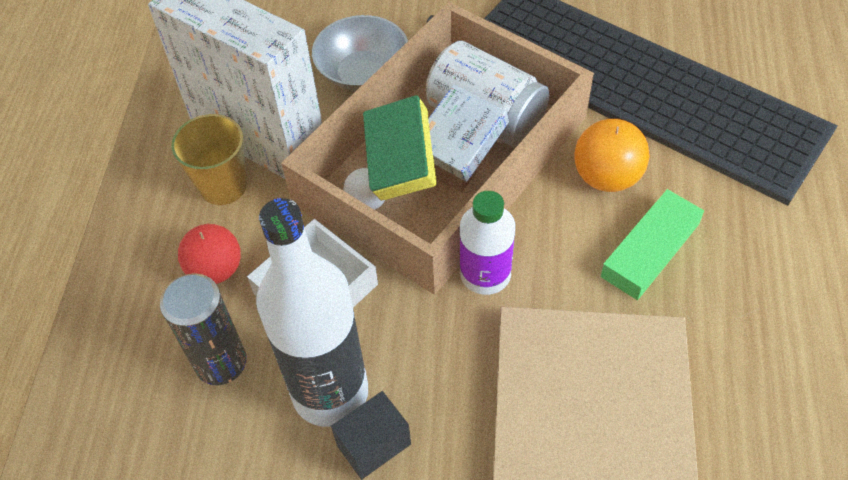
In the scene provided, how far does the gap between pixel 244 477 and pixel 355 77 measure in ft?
1.670

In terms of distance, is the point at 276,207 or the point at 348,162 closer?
the point at 276,207

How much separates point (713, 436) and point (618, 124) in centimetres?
33.8

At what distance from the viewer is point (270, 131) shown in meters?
0.985

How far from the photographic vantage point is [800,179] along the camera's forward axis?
101.1 cm

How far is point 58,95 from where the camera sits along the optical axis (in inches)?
85.41

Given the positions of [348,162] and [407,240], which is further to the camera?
[348,162]

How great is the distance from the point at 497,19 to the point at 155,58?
43.7 centimetres

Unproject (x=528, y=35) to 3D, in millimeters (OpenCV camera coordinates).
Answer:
(131, -255, 1147)

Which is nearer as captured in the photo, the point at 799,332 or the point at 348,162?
the point at 799,332

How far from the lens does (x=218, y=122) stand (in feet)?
3.306

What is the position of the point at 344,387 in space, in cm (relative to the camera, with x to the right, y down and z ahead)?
(-7.2, 13.3, 82.9)

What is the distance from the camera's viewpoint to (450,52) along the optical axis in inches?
40.78

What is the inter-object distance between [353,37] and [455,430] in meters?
0.528

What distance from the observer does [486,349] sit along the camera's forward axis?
92.5cm

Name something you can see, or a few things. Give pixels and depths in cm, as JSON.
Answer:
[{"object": "box", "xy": [464, 131], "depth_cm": 98.1}, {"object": "keyboard", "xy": [678, 98], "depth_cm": 107.8}]

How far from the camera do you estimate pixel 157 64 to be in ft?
3.807

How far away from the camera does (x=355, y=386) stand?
2.782 ft
